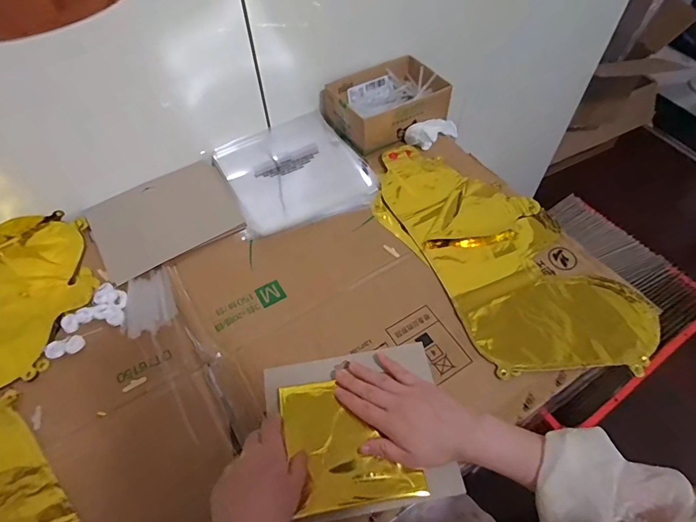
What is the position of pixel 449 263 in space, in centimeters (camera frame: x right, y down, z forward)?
(14.0, 0.4, 57.7)

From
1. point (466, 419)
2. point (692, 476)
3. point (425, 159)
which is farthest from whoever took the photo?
point (692, 476)

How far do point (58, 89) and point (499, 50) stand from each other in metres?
1.161

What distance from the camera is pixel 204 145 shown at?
0.726 m

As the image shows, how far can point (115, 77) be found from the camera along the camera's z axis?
618 millimetres

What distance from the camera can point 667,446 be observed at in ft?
4.632

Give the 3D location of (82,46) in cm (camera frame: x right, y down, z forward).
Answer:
(-36.7, -29.5, 57.7)

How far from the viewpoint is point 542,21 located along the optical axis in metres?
1.114

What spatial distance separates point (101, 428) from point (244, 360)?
167mm

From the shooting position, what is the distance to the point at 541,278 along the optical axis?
567 mm

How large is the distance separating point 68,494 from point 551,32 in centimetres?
136.7

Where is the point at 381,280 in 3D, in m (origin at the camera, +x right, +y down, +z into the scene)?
(0.046, 0.027, 0.572)

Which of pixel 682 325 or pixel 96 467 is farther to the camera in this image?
pixel 682 325

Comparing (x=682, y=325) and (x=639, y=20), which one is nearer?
(x=682, y=325)

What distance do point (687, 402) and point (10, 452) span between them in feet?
5.867

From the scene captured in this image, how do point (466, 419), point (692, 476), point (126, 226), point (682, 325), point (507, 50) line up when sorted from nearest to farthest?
point (466, 419), point (126, 226), point (682, 325), point (507, 50), point (692, 476)

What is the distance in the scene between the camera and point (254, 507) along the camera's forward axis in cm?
35.7

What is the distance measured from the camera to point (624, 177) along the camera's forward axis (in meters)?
1.745

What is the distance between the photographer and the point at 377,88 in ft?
2.547

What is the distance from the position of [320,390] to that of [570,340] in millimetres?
314

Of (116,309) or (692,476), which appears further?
(692,476)

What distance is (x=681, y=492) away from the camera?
1.199 ft

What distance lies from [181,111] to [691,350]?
5.339 feet
